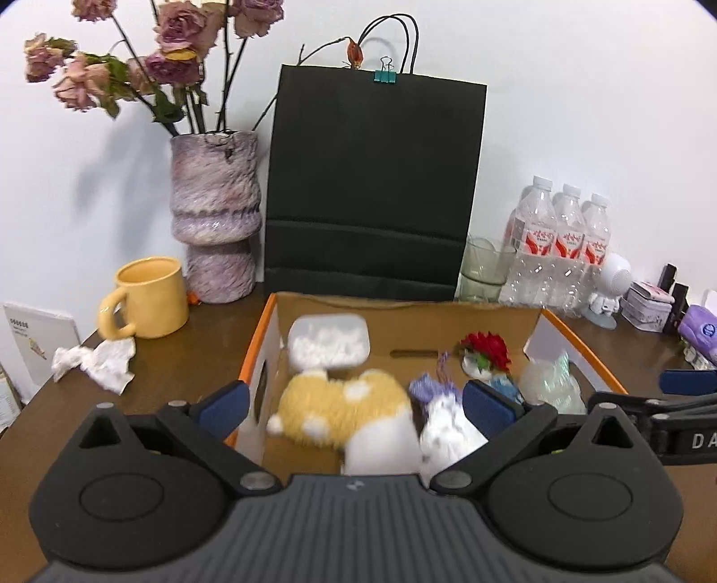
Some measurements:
Question: Please tell me the depth of the open cardboard box at (x=403, y=321) as seen from the camera. Answer in a sentence.
Answer: From the viewpoint of this photo, the open cardboard box at (x=403, y=321) is 36.8 cm away.

Question: Compute the depth of the black paper bag at (x=372, y=189) in camera coordinates. Answer in a sentence.
Answer: The black paper bag at (x=372, y=189) sits 38.6 cm from the camera.

Question: depth from camera for the yellow mug at (x=148, y=298)
Answer in a sentence.
Answer: From the lens, the yellow mug at (x=148, y=298) is about 34.4 cm away.

